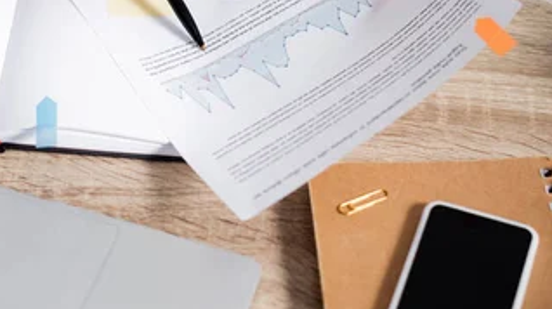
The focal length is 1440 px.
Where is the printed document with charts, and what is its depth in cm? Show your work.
Pixel: (278, 30)
Endpoints: (87, 19), (483, 44)
Apparent span = sqrt((483 - 87)^2 + (44 - 19)^2) = 397 px
True span: about 25.4 cm
Depth = focal length * true span / apparent span = 1440 * 25.4 / 397 = 92.1 cm
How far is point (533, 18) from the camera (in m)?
0.968
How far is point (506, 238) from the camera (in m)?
0.823
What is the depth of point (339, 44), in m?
0.912
